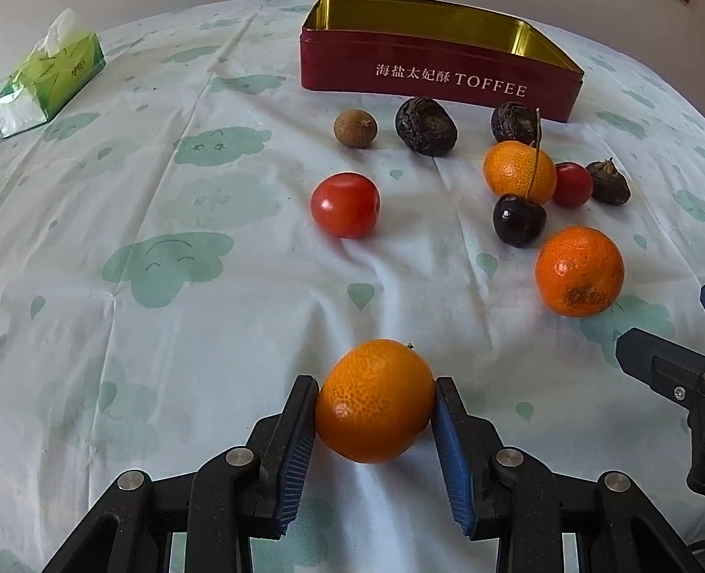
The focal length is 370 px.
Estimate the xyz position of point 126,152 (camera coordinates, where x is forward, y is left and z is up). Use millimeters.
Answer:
(216, 162, 95)

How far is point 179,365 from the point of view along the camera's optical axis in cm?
13.5

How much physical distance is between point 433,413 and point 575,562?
86mm

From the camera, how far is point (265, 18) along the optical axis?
15.57 inches

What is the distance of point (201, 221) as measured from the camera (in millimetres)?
179

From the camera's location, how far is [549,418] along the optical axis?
0.415ft

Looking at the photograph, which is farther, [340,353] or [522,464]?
[340,353]

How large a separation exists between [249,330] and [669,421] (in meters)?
0.200

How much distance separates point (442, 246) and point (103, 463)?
0.178 metres

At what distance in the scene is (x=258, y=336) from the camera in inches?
5.67

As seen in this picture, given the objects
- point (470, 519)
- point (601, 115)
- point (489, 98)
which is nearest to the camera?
point (470, 519)

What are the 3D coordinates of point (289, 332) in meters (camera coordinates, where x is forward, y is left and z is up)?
(0.145, 0.025, -0.018)

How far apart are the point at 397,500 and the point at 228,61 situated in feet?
1.237

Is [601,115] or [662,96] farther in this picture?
[662,96]

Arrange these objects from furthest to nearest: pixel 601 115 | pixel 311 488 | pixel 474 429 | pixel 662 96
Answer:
pixel 662 96 → pixel 601 115 → pixel 311 488 → pixel 474 429

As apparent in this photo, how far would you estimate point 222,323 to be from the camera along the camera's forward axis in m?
0.146

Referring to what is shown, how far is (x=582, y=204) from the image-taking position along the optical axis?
0.191 meters

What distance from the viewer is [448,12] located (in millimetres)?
324

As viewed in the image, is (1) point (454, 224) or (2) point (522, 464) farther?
(1) point (454, 224)

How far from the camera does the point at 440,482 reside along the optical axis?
0.113m

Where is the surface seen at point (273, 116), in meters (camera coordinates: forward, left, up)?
(0.233, 0.056, 0.116)

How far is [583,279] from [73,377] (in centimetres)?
22.3

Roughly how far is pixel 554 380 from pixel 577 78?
0.821 ft
